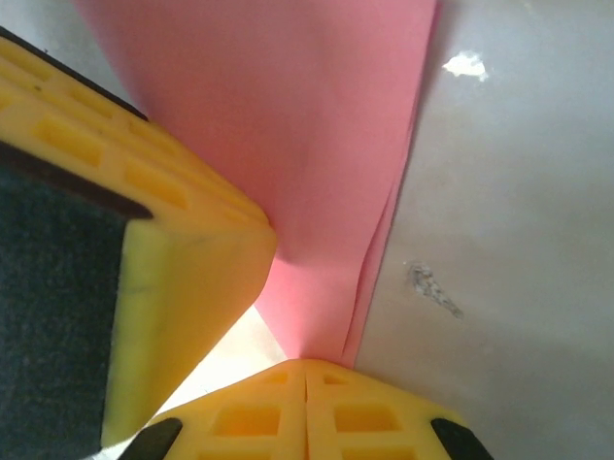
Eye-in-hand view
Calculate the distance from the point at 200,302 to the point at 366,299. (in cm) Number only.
3.3
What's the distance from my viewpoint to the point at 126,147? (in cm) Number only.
5.9
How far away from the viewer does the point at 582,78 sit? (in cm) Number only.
4.6
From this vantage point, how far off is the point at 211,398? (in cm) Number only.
7.0
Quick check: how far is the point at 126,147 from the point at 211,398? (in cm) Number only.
4.6
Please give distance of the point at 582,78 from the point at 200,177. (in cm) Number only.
6.1
